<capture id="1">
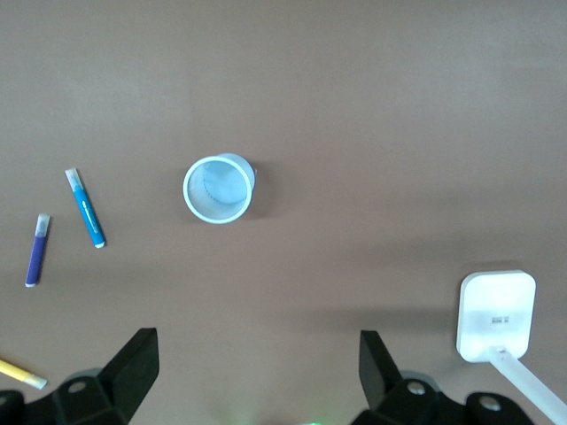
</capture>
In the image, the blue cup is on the left.
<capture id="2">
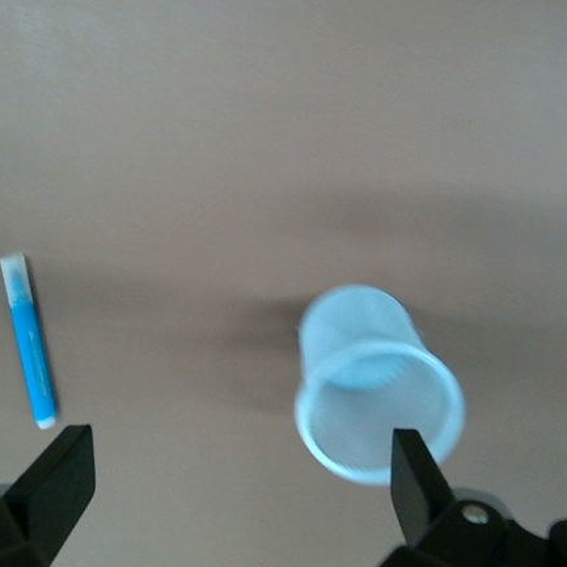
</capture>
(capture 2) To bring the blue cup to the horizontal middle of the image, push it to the left.
